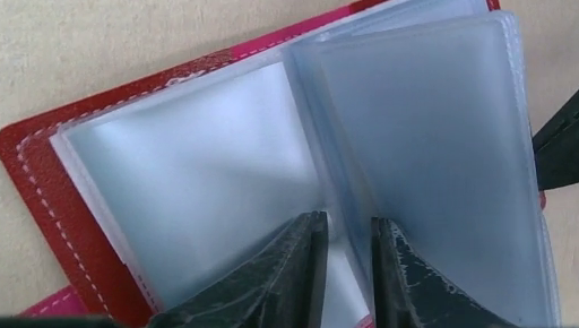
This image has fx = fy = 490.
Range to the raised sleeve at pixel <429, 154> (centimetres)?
About 11.8 centimetres.
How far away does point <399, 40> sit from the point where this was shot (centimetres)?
About 11.3 centimetres.
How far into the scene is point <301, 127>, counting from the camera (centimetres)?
About 14.4 centimetres.
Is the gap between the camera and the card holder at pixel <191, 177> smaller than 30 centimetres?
Yes.
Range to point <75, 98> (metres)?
About 0.129 metres.
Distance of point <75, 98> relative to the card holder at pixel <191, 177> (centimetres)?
About 3.3 centimetres.
